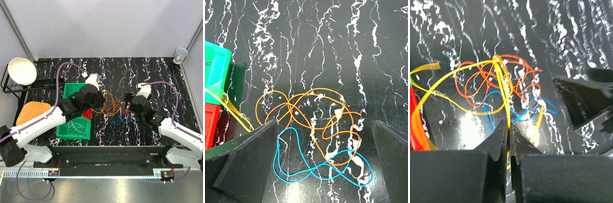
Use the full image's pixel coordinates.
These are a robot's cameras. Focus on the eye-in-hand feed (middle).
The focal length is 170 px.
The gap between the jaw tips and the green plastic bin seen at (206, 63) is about 0.381 m.
